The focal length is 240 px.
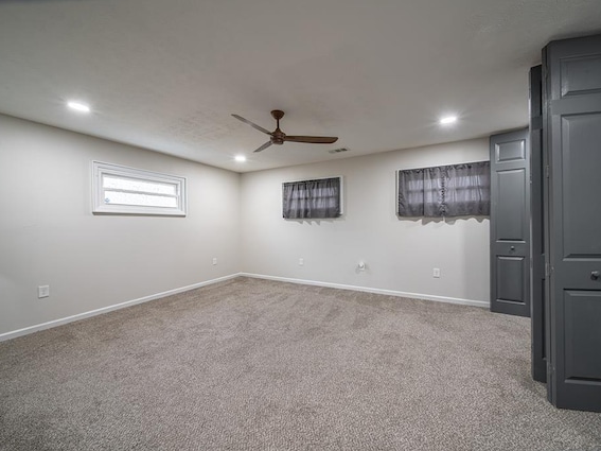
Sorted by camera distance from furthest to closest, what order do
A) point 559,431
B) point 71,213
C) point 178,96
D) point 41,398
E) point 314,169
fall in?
point 314,169 → point 71,213 → point 178,96 → point 41,398 → point 559,431

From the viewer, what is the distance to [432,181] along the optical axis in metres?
3.59

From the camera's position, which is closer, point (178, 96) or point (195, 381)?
point (195, 381)

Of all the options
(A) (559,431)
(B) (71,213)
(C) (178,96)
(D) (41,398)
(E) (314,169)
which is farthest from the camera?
(E) (314,169)

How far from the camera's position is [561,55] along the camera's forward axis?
4.83ft

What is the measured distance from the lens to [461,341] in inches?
93.6

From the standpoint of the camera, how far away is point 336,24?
1.45 metres

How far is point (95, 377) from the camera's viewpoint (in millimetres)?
2021

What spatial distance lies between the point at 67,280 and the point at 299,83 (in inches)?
142

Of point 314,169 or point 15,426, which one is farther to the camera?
point 314,169

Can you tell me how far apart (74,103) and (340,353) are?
3.49 meters

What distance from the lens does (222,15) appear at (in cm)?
141

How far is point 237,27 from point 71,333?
3.50 metres

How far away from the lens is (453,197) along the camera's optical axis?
344cm

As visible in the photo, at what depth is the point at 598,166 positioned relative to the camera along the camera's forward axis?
1.40 metres

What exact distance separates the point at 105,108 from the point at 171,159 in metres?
1.74

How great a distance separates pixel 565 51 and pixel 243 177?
200 inches

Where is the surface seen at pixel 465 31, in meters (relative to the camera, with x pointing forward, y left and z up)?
(1.47, -1.03, 1.21)

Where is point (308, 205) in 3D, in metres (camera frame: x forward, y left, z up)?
(4.66, -0.19, 0.39)

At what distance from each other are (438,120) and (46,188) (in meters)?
4.66

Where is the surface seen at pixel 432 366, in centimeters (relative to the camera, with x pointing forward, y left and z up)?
(198, -111, -117)

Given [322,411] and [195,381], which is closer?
[322,411]

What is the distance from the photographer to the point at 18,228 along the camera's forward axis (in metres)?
2.85
